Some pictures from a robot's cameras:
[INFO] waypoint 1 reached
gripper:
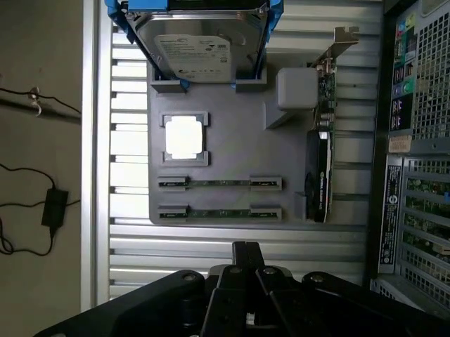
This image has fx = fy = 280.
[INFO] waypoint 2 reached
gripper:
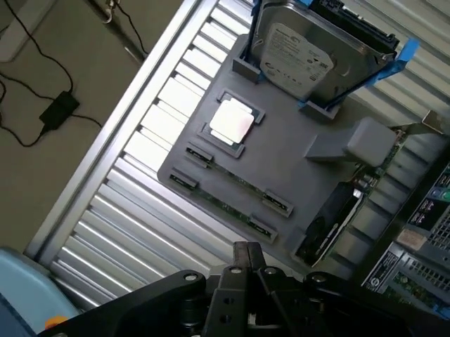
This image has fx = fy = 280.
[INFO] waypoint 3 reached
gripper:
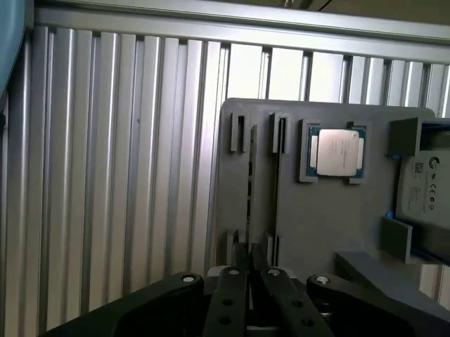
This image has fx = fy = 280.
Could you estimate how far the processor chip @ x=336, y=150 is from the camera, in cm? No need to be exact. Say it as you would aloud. Twenty-five centimetres.
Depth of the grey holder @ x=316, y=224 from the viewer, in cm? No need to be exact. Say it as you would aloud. Twenty-seven centimetres.
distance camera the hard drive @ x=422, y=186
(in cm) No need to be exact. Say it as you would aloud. Twenty-three centimetres.
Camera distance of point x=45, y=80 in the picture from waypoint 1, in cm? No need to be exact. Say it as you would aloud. One hundred twenty-two centimetres.
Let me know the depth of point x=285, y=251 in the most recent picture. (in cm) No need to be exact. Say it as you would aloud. Twenty-seven centimetres.
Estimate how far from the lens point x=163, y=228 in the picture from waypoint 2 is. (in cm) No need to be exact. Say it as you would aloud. Thirty-five centimetres.
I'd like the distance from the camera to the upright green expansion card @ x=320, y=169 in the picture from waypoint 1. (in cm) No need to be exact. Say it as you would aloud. Twenty-six centimetres.
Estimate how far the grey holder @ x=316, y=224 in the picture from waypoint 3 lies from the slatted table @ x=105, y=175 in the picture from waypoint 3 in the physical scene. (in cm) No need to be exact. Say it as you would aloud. Twenty-one centimetres.
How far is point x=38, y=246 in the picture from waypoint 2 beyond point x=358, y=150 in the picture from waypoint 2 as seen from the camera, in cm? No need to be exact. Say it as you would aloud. Fifteen centimetres.
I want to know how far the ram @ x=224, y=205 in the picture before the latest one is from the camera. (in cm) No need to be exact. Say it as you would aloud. Thirty-four centimetres.
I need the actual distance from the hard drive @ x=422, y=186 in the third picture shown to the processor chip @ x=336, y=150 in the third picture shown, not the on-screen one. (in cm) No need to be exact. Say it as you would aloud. Seven centimetres.
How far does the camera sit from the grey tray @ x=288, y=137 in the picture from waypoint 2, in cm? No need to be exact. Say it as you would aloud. Thirty-three centimetres.
